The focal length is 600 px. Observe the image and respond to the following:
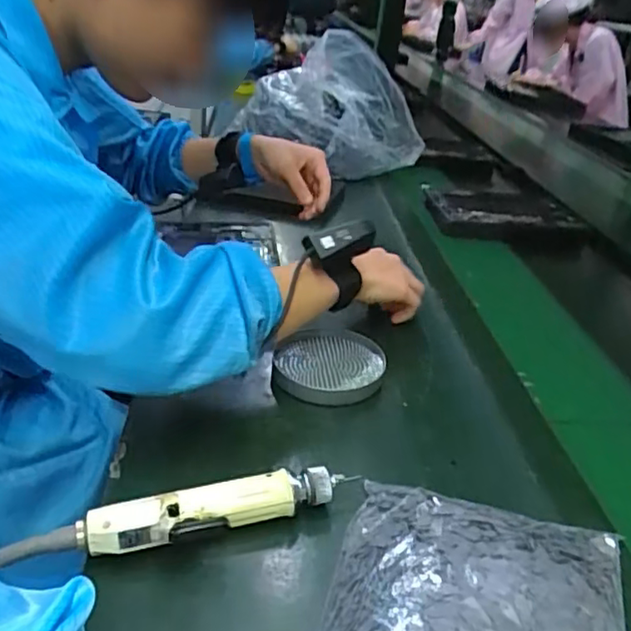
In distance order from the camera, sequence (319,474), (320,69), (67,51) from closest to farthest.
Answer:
(319,474), (67,51), (320,69)

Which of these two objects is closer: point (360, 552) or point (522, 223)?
point (360, 552)

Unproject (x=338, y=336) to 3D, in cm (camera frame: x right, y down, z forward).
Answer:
(2.6, 2.4, 67.5)

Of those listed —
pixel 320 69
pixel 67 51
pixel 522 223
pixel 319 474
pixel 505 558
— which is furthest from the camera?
pixel 320 69

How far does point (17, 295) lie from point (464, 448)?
0.392m

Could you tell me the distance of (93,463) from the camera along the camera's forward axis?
2.288 ft

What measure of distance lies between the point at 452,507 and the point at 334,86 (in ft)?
3.464

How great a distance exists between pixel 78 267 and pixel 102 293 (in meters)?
0.024

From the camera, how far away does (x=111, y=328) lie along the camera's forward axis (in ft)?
1.420

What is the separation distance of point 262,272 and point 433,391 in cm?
23.0

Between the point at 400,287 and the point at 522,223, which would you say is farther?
the point at 522,223

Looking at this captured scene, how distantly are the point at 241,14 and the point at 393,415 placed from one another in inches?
17.20

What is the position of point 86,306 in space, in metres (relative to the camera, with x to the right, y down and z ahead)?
(-0.163, -0.006, 0.432)

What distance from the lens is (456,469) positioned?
0.524 metres

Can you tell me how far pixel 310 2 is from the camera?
0.588 m

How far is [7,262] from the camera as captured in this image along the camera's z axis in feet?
1.411

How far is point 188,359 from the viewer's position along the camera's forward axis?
0.464 m

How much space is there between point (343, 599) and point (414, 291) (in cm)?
41.1

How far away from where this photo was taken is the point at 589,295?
1173 millimetres

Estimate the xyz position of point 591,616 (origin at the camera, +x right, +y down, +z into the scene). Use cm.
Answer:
(17.0, 18.5, 37.2)

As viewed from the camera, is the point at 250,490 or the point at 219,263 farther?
the point at 219,263

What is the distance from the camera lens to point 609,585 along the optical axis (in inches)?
15.78

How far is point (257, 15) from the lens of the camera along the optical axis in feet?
2.056
